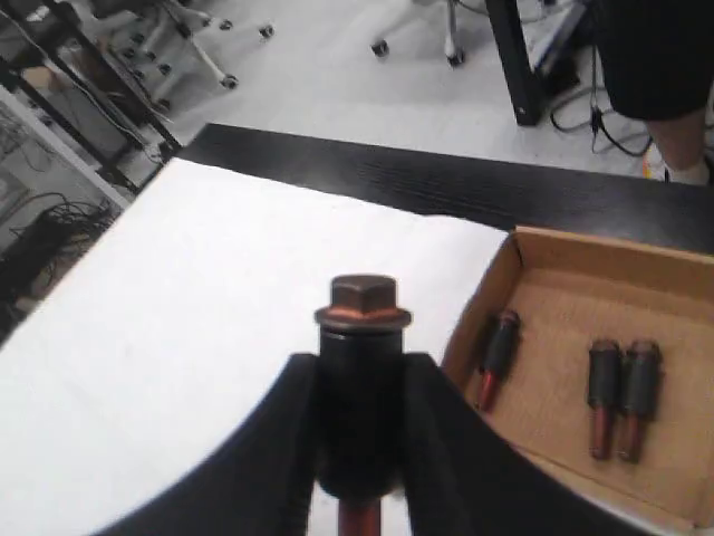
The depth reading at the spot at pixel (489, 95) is 175 centimetres.
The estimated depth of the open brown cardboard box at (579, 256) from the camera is 39 centimetres.
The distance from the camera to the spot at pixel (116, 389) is 52 centimetres.
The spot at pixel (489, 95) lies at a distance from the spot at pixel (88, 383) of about 151 centimetres.
